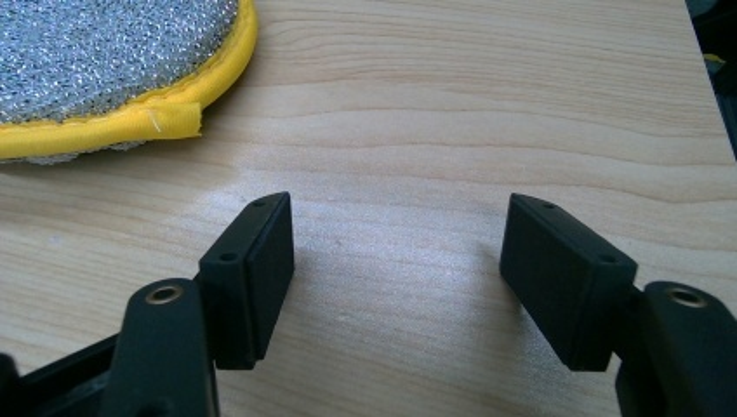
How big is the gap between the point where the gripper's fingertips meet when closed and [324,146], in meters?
0.039

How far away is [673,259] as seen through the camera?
0.360ft

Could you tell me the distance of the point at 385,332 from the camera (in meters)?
0.099

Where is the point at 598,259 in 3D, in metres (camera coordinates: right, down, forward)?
(0.039, 0.009, 0.064)

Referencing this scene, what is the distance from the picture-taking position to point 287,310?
0.334ft

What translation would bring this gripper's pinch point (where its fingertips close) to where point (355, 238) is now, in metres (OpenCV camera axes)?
(-0.012, 0.003, -0.001)

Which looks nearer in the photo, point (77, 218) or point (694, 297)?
point (694, 297)

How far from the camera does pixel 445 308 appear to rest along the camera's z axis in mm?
102

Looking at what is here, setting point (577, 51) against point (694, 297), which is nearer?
point (694, 297)

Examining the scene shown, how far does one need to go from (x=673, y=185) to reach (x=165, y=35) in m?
0.167

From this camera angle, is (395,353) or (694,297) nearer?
(694,297)

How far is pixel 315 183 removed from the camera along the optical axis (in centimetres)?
12.1

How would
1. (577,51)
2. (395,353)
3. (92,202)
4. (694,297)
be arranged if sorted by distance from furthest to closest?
(577,51), (92,202), (395,353), (694,297)

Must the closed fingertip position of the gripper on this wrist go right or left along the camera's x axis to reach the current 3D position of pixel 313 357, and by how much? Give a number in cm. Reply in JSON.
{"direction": "left", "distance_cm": 2.3}

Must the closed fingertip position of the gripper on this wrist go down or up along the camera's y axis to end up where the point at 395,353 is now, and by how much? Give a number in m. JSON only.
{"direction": "down", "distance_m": 0.031}

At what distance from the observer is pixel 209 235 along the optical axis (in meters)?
0.112

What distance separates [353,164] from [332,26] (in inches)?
2.79

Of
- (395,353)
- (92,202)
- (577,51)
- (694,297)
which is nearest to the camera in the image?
(694,297)

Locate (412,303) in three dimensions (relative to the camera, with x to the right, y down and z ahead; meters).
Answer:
(0.012, 0.026, 0.103)

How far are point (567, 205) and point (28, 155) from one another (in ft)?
0.509

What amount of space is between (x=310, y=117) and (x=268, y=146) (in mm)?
19

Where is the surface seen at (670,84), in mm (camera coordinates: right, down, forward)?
(116, -48, 144)

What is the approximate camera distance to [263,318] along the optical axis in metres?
0.071

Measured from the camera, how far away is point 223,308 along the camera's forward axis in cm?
6.5

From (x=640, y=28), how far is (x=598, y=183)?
88mm

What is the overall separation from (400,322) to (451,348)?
0.014 metres

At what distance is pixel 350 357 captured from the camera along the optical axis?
9.6 centimetres
